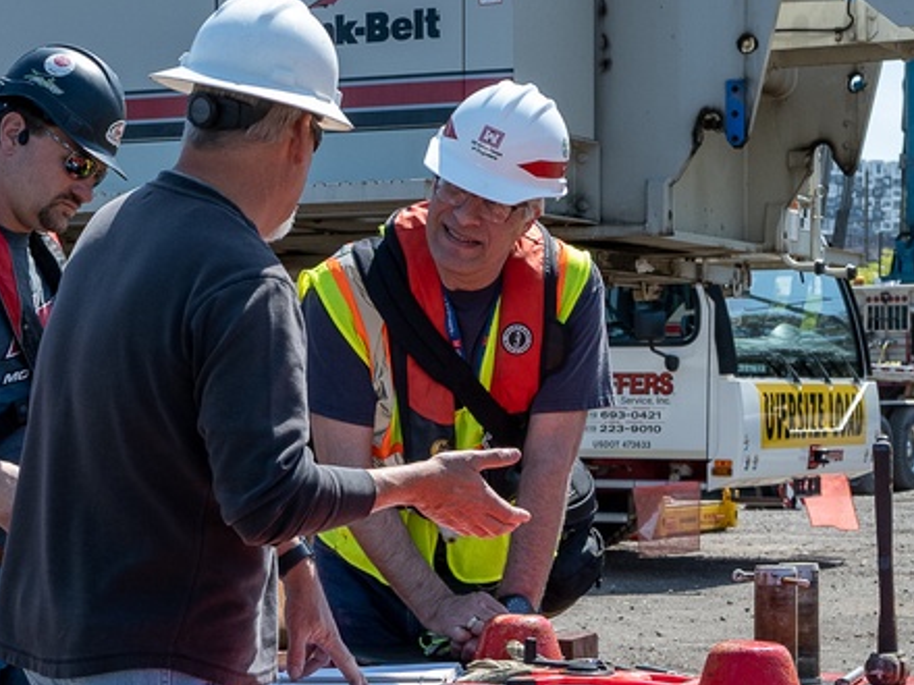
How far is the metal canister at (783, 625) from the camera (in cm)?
412.9
